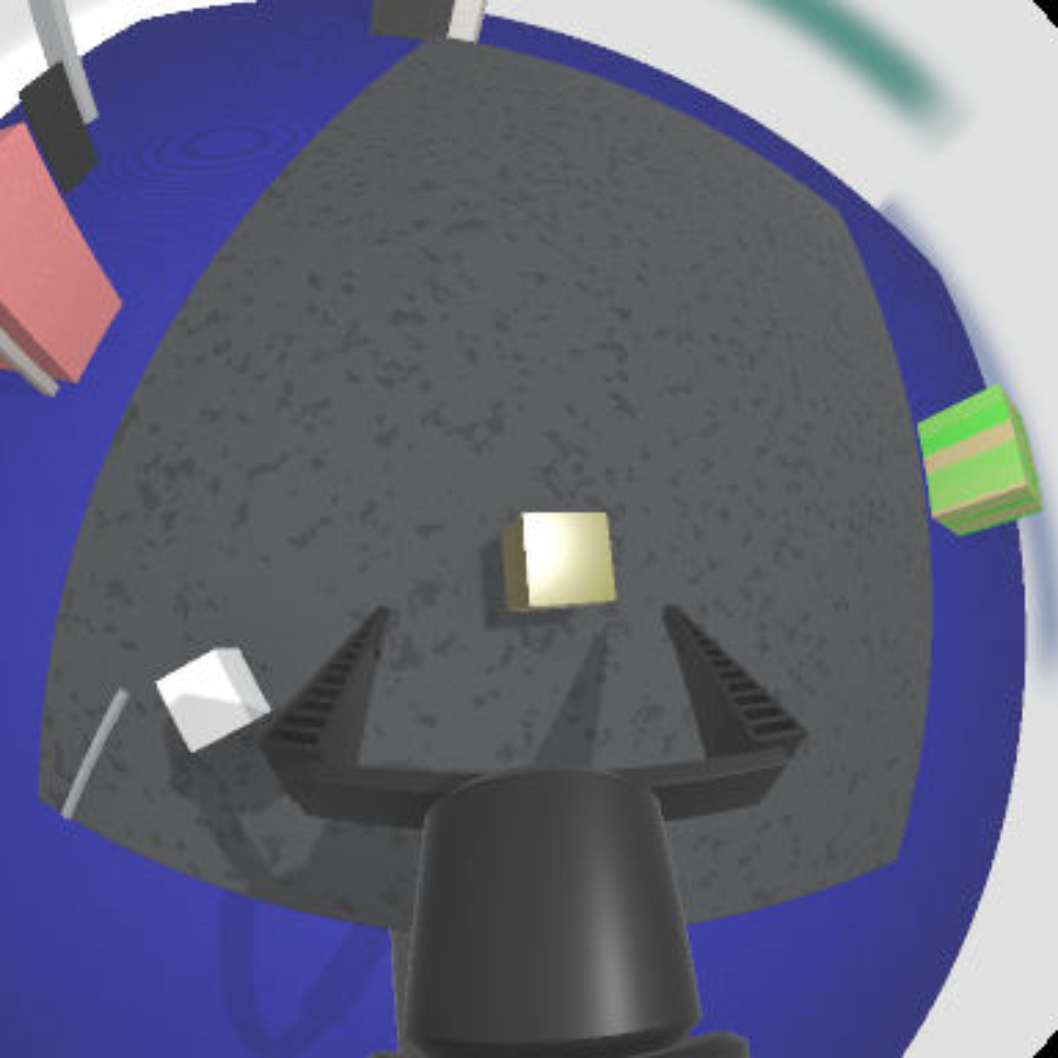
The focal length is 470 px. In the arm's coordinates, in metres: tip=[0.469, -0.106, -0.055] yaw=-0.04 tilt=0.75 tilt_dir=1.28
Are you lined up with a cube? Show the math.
Cube: pixel (557, 560)
Going straight down, the gripper lands at: (510, 618)
Error right in the picture ≈ 0.009 m
Error up in the picture ≈ 0.019 m
Picture right, in the arm's axes = (cos(yaw), sin(yaw)) = (cos(-0.04), sin(-0.04)) = (0.999, -0.040)
Picture up, in the arm's axes = (-sin(yaw), cos(yaw)) = (0.040, 0.999)
Move = error right × picture right + error up × picture up = 0.009 × (0.999, -0.040) + 0.019 × (0.040, 0.999) = (0.010, 0.019) m
Goal = tip + move = (0.469, -0.106) + (0.010, 0.019) = (0.479, -0.087) m
Distance to move = √(0.010² + 0.019²) = 0.021 m
Lined up (within 0.02 m)? 0.021 ≥ 0.02, so no
